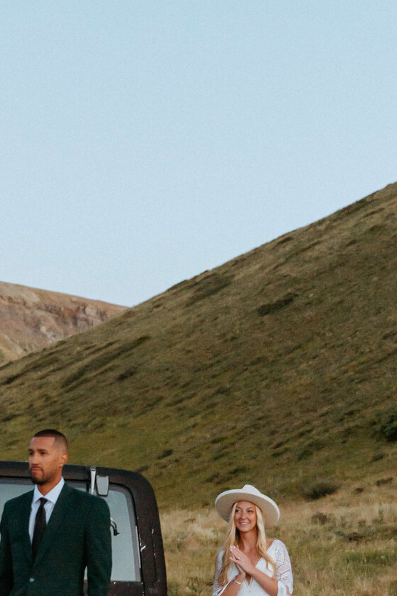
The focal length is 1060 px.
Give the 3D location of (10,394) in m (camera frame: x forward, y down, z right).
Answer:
(65.90, 6.05, -11.82)

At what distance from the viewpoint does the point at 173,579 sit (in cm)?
1716

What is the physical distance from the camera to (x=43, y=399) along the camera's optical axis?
60.9m

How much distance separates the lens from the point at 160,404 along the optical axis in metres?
50.7

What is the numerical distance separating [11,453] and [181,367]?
35.4 ft

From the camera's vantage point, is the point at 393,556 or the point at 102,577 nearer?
the point at 102,577

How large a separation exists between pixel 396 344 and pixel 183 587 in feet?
95.6

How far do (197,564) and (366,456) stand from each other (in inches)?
641

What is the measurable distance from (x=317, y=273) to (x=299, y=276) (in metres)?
1.40

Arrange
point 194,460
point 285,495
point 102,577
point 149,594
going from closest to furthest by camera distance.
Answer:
point 102,577 → point 149,594 → point 285,495 → point 194,460

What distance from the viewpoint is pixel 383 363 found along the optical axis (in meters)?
42.9

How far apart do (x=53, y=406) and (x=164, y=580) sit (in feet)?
172

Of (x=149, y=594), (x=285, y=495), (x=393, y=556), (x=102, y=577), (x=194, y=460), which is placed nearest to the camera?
(x=102, y=577)

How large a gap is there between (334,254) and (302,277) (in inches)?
94.3

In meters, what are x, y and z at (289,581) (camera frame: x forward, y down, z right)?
(6.96, 1.90, 0.62)

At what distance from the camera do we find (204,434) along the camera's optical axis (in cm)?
4367

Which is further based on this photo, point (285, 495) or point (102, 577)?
point (285, 495)

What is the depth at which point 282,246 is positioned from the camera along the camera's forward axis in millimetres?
71861

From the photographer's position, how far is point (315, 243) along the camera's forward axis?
217ft

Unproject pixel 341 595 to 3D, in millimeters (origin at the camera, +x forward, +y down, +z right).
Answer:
(14147, 4048, 1965)

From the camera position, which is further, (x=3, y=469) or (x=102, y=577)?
(x=3, y=469)

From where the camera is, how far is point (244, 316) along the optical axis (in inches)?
2299

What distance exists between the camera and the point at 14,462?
627 centimetres
